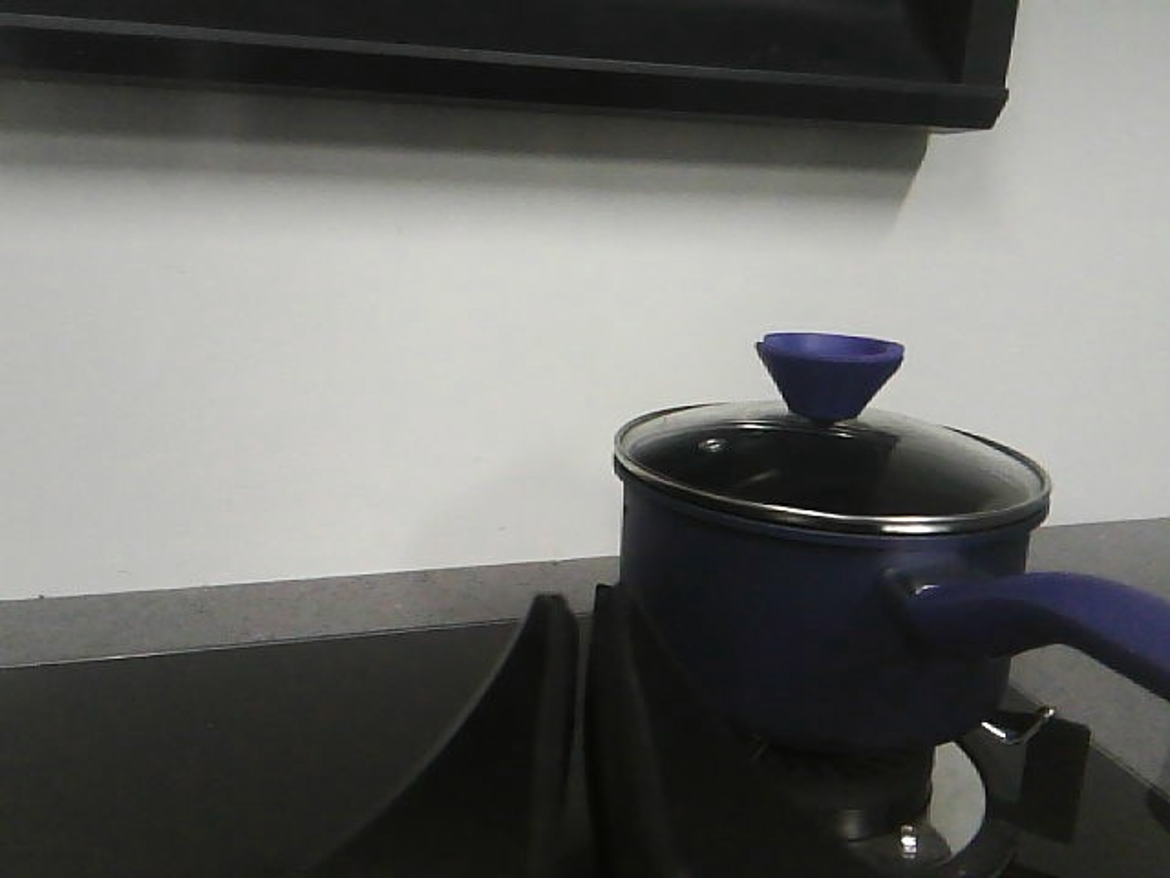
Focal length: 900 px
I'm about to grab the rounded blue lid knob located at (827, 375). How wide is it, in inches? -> 1.7 inches
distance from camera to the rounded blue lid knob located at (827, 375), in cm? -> 33.7 centimeters
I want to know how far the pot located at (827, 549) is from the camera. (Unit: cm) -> 29.5 centimeters
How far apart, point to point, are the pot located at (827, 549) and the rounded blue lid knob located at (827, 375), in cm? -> 7.3 centimeters
